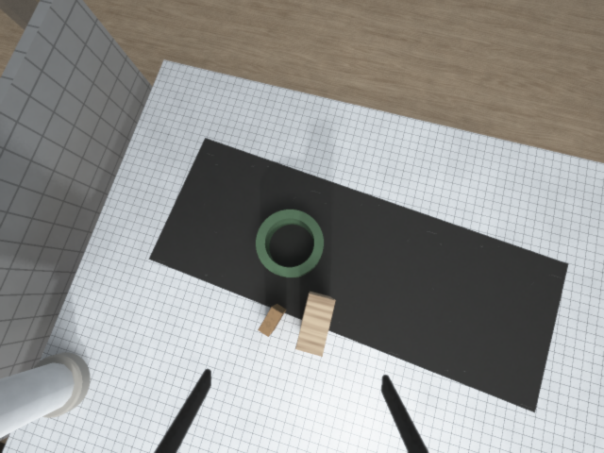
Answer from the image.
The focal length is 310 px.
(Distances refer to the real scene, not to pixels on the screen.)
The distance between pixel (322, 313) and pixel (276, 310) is 0.084 m.
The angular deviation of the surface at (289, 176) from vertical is 90°.
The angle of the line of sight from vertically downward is 11°.
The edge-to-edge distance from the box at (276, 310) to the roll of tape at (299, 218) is 0.044 m.
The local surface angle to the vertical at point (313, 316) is 90°.
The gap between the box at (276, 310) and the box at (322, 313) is 0.029 m.
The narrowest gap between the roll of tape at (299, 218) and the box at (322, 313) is 0.028 m.
